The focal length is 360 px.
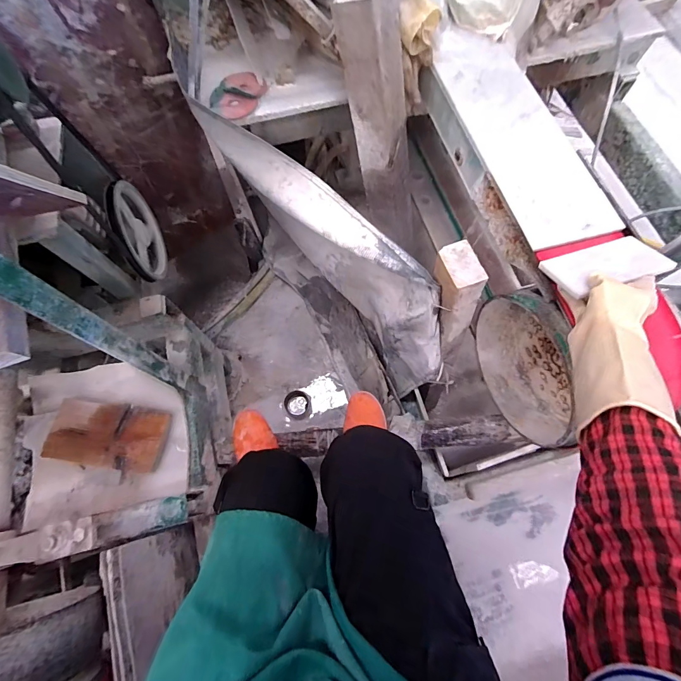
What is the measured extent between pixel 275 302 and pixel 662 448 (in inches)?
45.90

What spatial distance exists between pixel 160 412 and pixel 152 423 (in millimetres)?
29

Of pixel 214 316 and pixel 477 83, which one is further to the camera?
pixel 214 316

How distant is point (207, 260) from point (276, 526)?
1.19 m

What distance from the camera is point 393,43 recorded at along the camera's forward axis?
1.982 ft

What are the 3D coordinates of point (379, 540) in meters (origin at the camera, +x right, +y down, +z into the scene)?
(0.043, 0.223, 0.396)

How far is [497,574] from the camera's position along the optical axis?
1.03 m

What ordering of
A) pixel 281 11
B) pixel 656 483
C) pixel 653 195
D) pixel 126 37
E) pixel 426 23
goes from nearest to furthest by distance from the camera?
pixel 656 483
pixel 426 23
pixel 281 11
pixel 126 37
pixel 653 195

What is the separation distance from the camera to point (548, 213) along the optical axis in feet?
1.77

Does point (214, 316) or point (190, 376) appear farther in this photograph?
point (214, 316)

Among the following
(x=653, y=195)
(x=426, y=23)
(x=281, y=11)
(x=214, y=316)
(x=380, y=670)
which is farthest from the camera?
(x=214, y=316)

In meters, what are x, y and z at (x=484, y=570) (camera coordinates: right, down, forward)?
(0.413, 0.659, 1.018)

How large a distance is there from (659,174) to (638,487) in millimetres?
1042

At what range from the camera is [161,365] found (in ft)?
2.26

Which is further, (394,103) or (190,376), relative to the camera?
(190,376)

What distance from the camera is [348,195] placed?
150.4cm

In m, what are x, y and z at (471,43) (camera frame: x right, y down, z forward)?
(0.245, -0.554, 0.664)

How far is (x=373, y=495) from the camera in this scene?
0.42 m

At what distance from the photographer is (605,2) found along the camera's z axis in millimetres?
733

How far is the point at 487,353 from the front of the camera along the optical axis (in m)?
0.73

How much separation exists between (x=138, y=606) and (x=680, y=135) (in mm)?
2744

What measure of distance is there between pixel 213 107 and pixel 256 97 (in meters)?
0.09

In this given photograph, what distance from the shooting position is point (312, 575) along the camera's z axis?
47.4cm
